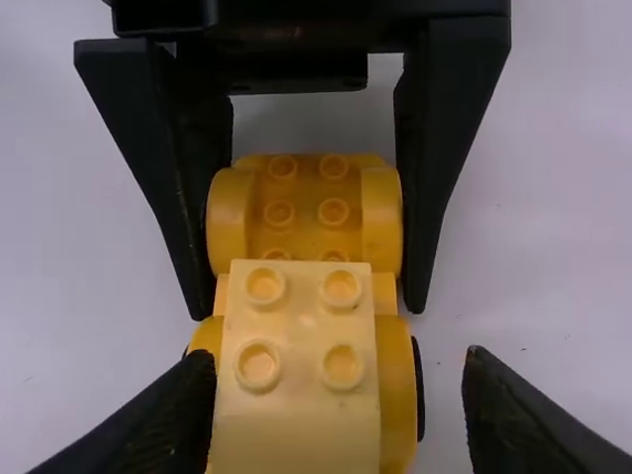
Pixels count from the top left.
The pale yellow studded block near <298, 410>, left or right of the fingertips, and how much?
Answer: left: 0.008 meters
